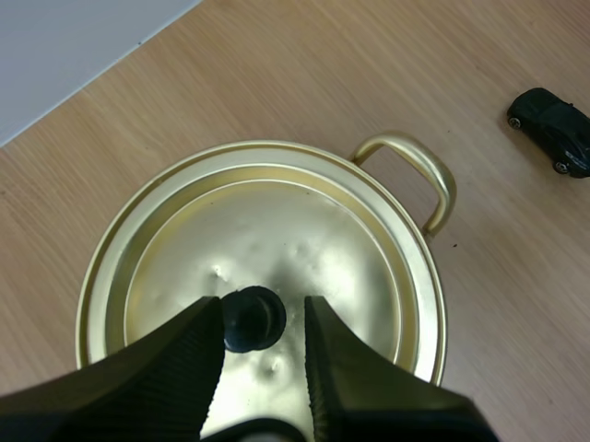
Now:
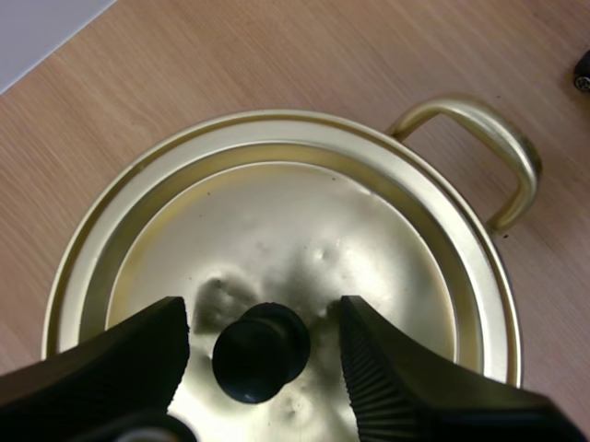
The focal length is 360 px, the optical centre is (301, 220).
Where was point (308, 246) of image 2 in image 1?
[287, 243]
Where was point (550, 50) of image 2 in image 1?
[490, 96]
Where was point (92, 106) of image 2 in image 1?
[112, 133]
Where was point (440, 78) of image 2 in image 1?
[402, 116]
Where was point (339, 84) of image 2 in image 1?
[320, 119]
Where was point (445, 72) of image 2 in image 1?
[406, 111]
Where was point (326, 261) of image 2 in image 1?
[300, 255]
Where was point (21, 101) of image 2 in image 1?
[52, 128]
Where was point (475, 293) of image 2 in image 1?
[413, 281]
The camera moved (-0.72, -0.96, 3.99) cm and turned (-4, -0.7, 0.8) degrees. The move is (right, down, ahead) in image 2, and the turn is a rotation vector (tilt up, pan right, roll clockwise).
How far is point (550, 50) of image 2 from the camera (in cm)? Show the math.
In image 1: (490, 96)
Lens distortion: small
Without the rotation = (490, 96) rotated by (4, 0.7, -0.8) degrees = (499, 63)
Shift in x = 499 - 550 = -51 px
Pixels from centre = 499 - 301 = 198 px
Depth = (focal length · move right - pixels from centre · move ahead) / shift = (360 · (-0.72) - 198 · 3.99) / (-51) = (-259.2 - 790.02) / (-51) = -1049.22 / (-51) = 20.6 cm
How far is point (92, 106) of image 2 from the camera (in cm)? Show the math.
In image 1: (112, 133)
Lens distortion: small
Without the rotation = (112, 133) rotated by (4, 0.7, -0.8) degrees = (113, 109)
Shift in x = 113 - 92 = 21 px
Pixels from centre = 113 - 301 = -188 px
Depth = (focal length · move right - pixels from centre · move ahead) / shift = (360 · (-0.72) - (-188) · 3.99) / 21 = (-259.2 - (-750.12)) / 21 = 490.92 / 21 = 23.4 cm
